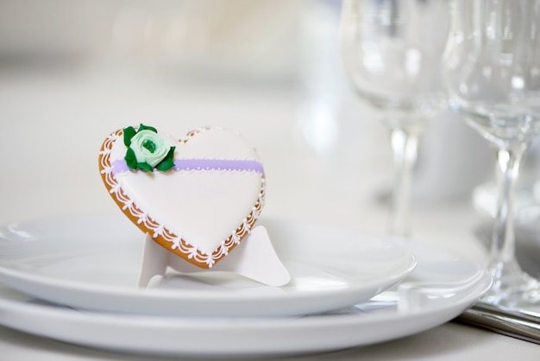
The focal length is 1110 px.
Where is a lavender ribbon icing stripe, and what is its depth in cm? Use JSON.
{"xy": [201, 166], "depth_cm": 53.9}
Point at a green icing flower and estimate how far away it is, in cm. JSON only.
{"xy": [147, 149], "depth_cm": 51.8}
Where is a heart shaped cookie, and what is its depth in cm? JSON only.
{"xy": [185, 188], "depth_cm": 53.0}
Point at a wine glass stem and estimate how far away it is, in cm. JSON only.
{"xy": [505, 210], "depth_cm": 62.7}
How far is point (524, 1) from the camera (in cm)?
59.4
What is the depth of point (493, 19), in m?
0.60
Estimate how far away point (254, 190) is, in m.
0.55
